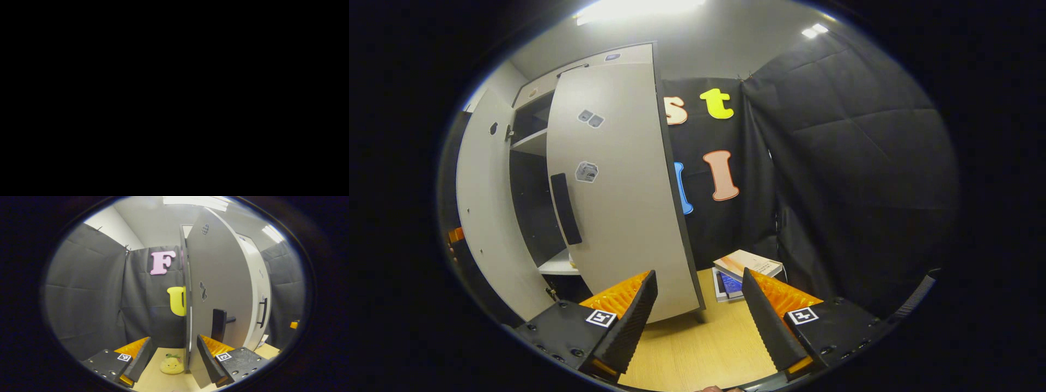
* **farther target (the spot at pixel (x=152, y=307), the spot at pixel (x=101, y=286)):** spot at pixel (x=152, y=307)
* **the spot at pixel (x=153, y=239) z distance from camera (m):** 2.127
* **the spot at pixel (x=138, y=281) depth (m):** 0.926
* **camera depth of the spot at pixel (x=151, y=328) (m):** 0.876
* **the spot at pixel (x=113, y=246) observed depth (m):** 0.705
